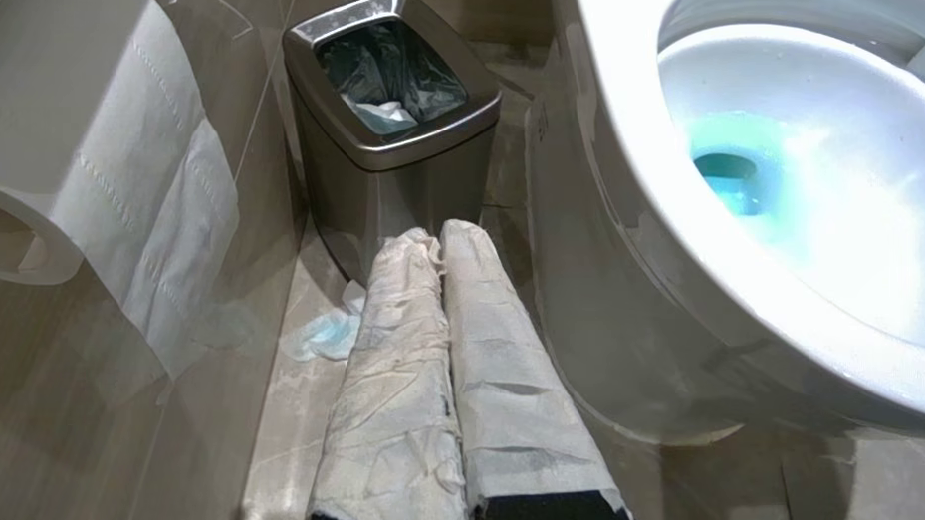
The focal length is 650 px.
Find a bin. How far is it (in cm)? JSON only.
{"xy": [396, 180], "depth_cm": 66.2}
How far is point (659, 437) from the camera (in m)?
0.75
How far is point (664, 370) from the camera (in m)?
0.57
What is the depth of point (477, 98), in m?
0.65
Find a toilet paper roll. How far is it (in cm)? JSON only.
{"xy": [60, 130], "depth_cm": 20.5}
